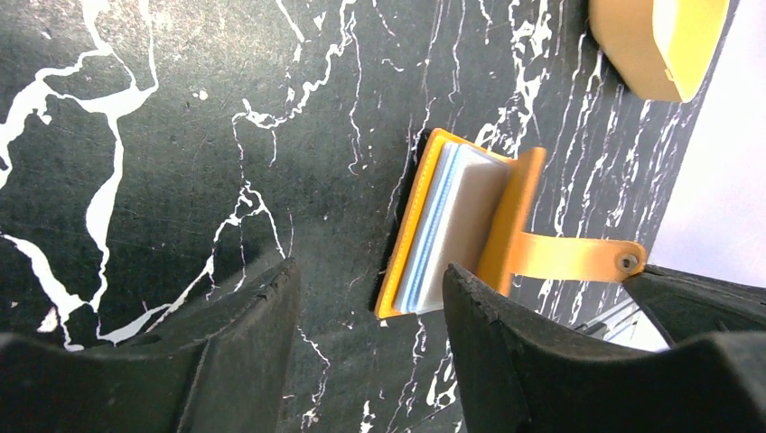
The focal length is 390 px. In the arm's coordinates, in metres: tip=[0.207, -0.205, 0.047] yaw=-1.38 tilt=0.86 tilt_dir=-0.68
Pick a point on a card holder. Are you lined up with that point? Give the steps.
Card holder: pixel (536, 256)
Going straight down, the gripper lands at: (318, 238)
Error right in the picture ≈ 0.088 m
Error up in the picture ≈ -0.015 m
Picture right, in the arm's axes = (cos(yaw), sin(yaw)) = (cos(-1.38), sin(-1.38)) = (0.190, -0.982)
Picture up, in the arm's axes = (-sin(yaw), cos(yaw)) = (0.982, 0.190)
Move = error right × picture right + error up × picture up = 0.088 × (0.190, -0.982) + (-0.015) × (0.982, 0.190) = (0.002, -0.089) m
Goal = tip + move = (0.207, -0.205) + (0.002, -0.089) = (0.209, -0.294) m
Length of the move = √(0.002² + (-0.089)²) = 0.089 m
Lined up (within 0.02 m)? 0.089 ≥ 0.02, so no
